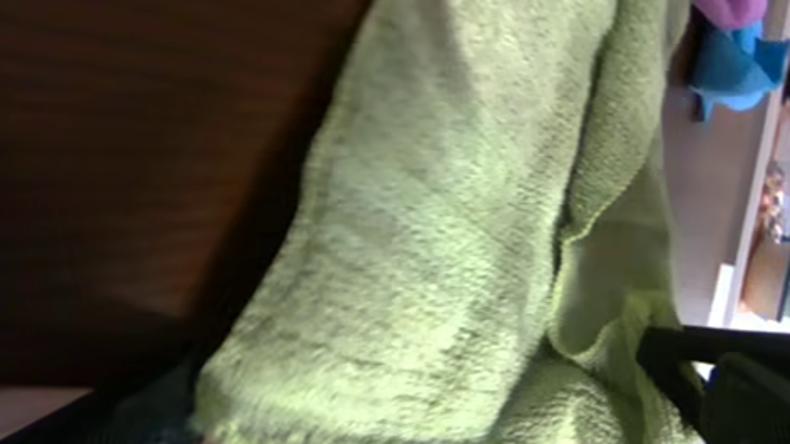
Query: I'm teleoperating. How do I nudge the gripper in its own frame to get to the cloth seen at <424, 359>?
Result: Left by 0.6 cm, down by 3.8 cm and forward by 4.4 cm.
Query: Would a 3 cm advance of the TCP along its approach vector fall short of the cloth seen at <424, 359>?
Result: Yes.
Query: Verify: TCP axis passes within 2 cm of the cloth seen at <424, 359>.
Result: No.
